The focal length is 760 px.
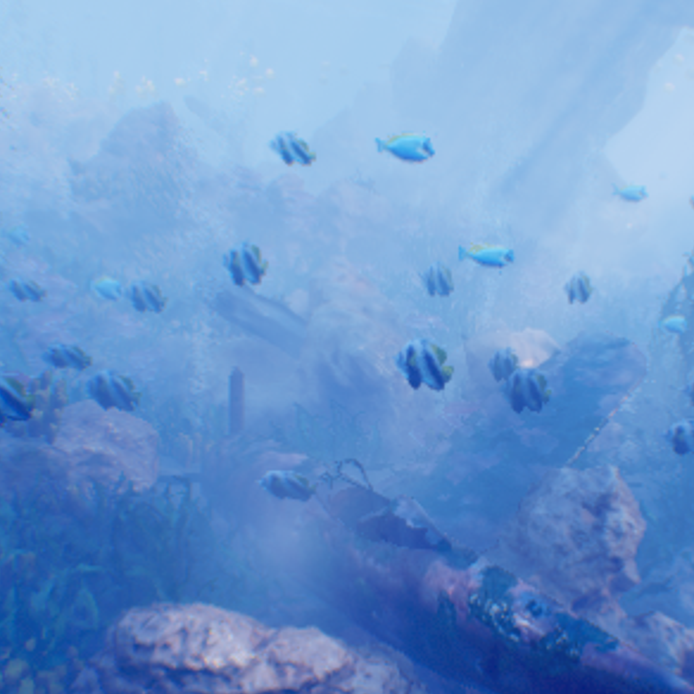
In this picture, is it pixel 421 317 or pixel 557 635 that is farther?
pixel 421 317

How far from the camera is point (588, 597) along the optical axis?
27.9 feet

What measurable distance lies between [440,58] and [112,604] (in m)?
32.9

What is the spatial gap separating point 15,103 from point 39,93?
1.98 metres

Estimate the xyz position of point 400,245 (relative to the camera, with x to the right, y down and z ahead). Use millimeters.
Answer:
(1890, -3128, 24982)

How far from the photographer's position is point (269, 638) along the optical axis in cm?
724

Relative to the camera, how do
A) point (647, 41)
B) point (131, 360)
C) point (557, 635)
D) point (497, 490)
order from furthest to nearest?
point (647, 41) > point (131, 360) > point (497, 490) > point (557, 635)

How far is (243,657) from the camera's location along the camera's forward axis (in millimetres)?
6861

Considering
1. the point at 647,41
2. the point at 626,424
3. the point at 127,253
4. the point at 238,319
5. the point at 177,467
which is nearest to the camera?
the point at 177,467

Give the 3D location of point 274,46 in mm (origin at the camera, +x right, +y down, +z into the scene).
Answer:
(-5350, -24571, 68073)

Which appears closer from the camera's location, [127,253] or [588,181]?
[127,253]

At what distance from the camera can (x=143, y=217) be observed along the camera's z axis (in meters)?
23.0

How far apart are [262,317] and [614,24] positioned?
68.8ft

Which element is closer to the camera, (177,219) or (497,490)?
(497,490)

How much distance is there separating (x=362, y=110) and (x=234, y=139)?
1012 cm

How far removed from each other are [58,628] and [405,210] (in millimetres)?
20756

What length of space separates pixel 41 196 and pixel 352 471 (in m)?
18.5

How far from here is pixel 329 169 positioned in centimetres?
3676

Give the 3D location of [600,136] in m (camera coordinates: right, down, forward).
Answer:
(12.06, -9.74, 35.52)

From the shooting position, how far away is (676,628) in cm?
769

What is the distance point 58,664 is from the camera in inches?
315

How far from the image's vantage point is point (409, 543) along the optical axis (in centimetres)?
898

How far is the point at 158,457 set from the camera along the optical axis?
13656 millimetres
